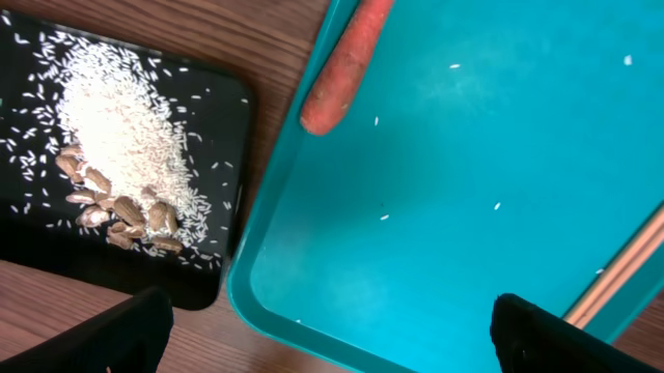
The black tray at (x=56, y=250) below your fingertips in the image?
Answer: no
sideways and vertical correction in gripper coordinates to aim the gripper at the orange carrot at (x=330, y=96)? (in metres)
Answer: 0.001 m left, then 0.030 m up
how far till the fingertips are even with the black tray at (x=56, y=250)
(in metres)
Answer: 0.159 m
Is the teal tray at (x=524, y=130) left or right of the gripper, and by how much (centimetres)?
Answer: 13.4 cm right
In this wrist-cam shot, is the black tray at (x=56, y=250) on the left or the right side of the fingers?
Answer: left
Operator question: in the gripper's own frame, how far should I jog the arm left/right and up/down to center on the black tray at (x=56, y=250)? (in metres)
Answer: 0.234 m left, then 0.101 m down
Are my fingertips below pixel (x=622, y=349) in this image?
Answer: no
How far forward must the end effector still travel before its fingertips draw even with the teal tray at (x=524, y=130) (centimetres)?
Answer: 15.7 cm
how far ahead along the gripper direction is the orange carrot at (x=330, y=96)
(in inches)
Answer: 5.8 in
